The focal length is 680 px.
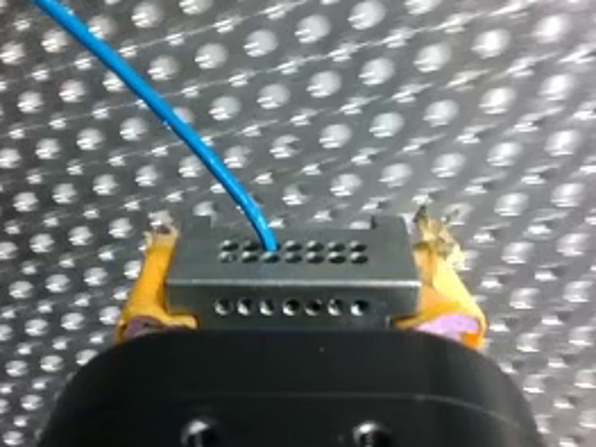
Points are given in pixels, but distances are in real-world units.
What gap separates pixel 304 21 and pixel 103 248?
135mm

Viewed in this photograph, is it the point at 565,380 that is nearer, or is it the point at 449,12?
the point at 449,12

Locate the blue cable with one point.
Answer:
(116, 64)

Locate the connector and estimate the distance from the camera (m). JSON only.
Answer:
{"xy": [286, 262], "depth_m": 0.120}

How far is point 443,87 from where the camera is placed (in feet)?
0.81

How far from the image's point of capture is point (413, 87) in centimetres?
25.0

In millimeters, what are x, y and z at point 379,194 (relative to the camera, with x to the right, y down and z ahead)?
(32, -12, 268)

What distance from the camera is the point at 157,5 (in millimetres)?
256

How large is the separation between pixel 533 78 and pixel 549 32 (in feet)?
0.05

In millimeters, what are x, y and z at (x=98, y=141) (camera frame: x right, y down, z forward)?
(-83, -34, 282)

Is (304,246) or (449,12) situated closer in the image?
(304,246)

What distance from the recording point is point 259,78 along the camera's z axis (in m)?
0.26

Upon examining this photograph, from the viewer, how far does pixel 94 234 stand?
300mm

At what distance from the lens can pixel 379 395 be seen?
0.08 meters

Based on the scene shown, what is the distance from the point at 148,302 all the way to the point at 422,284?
4.9 centimetres

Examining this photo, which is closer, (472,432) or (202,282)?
(472,432)

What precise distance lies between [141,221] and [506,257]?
15.3cm

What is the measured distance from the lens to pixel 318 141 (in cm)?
26.5

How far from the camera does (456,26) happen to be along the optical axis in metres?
0.24
